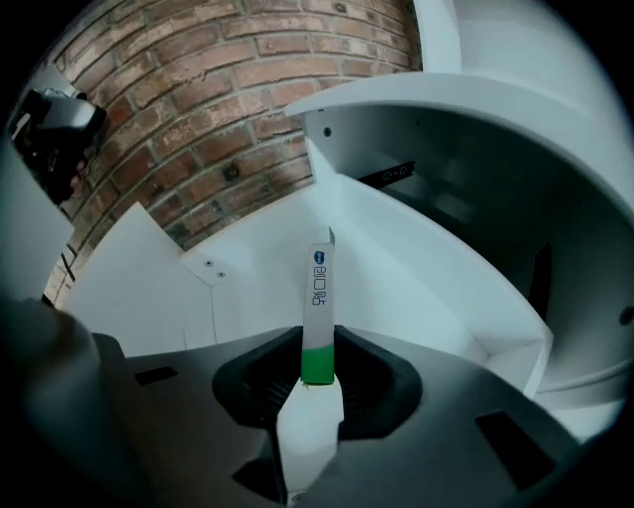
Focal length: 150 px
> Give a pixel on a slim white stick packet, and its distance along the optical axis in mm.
x=319, y=288, 113 mm
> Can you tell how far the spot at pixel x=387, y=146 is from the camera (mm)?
approximately 270 mm
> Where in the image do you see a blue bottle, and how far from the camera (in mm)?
no blue bottle in view
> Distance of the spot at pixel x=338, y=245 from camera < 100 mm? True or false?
false
